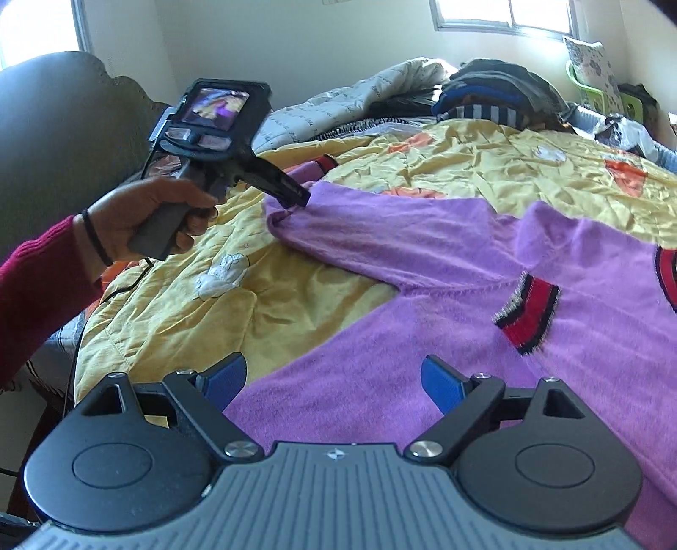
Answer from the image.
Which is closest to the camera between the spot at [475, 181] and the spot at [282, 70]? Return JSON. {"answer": "spot at [475, 181]"}
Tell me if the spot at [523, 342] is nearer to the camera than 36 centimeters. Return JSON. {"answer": true}
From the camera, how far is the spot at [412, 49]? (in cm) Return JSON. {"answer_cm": 151.7}
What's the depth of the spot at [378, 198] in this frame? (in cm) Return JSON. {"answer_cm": 36.5}
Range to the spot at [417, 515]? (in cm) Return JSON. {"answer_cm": 3.9}
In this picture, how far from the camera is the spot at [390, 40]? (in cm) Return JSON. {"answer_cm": 149.5}
